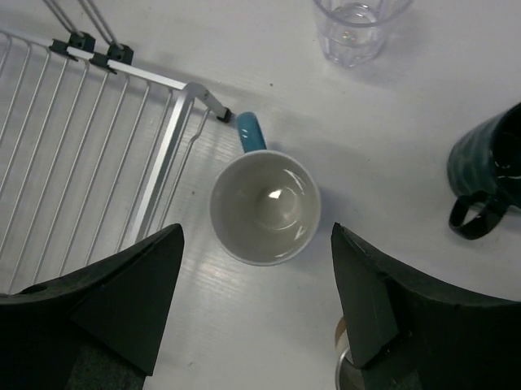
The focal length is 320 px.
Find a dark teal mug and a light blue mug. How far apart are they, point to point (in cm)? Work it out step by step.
Dark teal mug: pixel (483, 166), depth ~ 23.3 cm
Light blue mug: pixel (264, 198), depth ~ 32.8 cm
Gap across the image ~ 16.4 cm
Depth gap = 32.8 - 23.3 = 9.5 cm
Distance = sqrt(gap across the image**2 + depth gap**2) = sqrt(16.4**2 + 9.5**2) = 19.0 cm
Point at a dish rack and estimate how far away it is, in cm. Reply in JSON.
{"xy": [100, 132], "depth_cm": 35.9}
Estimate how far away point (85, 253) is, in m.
0.355
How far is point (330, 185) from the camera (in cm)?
32.1
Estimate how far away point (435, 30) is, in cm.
31.4
